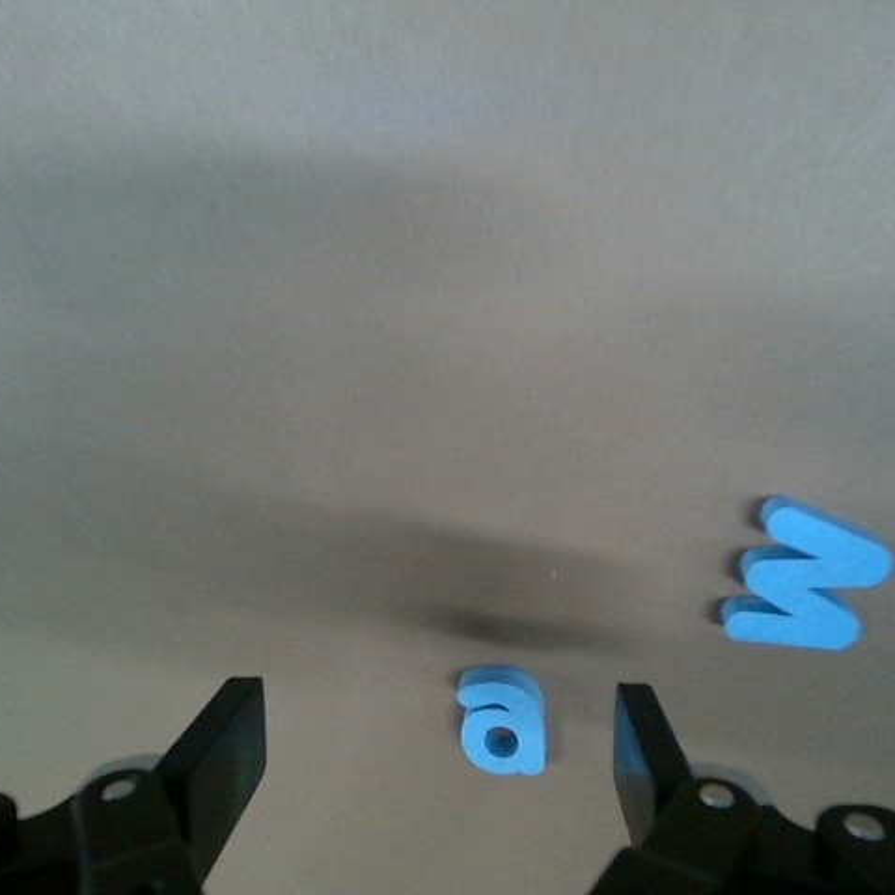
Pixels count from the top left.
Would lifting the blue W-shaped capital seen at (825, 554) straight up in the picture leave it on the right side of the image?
yes
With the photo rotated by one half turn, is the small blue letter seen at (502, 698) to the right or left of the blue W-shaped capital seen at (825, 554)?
right
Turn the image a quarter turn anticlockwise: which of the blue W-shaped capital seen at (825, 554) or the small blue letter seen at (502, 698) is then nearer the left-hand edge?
the blue W-shaped capital
